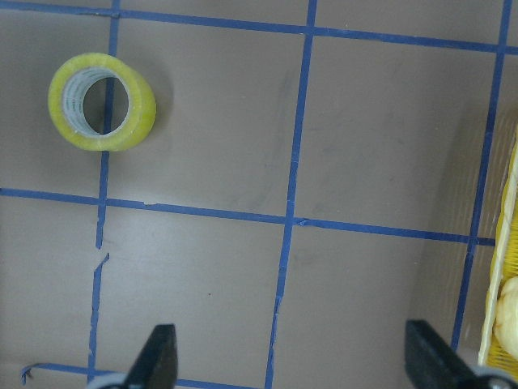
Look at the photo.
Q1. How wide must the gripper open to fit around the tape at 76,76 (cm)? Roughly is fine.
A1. 12 cm

